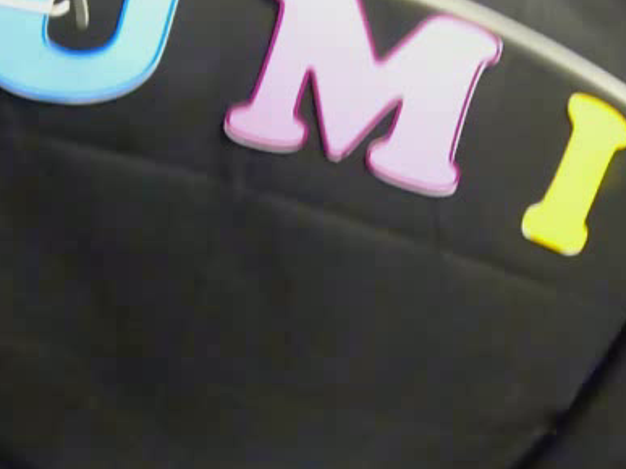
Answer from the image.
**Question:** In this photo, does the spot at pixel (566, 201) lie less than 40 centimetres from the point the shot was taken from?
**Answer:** nope

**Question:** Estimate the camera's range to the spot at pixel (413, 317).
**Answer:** 67.6 centimetres

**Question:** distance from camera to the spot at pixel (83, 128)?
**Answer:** 59.9 centimetres

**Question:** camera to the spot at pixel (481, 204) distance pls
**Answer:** 67.7 centimetres

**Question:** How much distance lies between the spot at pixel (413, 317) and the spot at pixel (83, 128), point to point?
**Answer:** 51.3 centimetres

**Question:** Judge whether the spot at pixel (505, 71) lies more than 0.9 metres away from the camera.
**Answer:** nope

